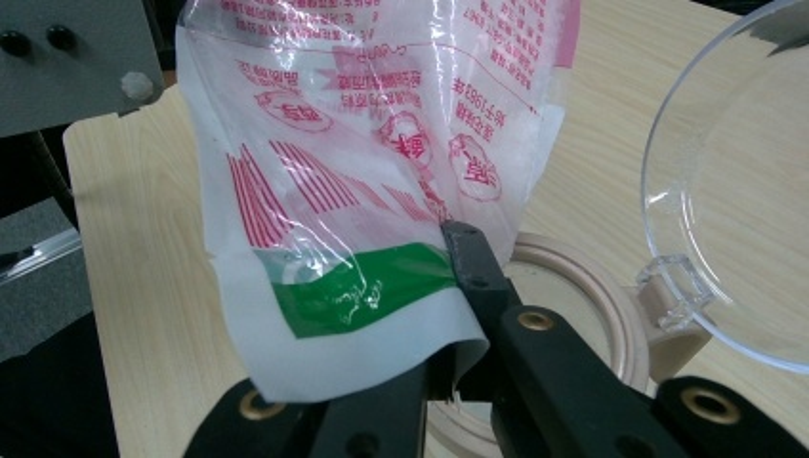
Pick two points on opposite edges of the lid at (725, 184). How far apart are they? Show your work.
Real size ≈ 7.8 cm
Edges: (725, 31), (725, 342)
Apparent size = 342 − 31 = 311 px
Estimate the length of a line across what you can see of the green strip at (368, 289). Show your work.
Real size ≈ 3.3 cm
Edges: (278, 302), (452, 278)
Apparent size = √((452 − 278)² + (302 − 278)²) = 176 px
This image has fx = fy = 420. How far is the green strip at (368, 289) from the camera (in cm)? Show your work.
Distance = focal length × real size / apparent size = 420 × 3.3 / 176 = 7.9 cm
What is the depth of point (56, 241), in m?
1.228
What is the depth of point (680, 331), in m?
0.131
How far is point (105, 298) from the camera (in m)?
0.279
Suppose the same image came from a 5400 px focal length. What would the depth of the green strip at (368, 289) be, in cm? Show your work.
Distance = focal length × real size / apparent size = 5400 × 3.3 / 176 = 101.2 cm
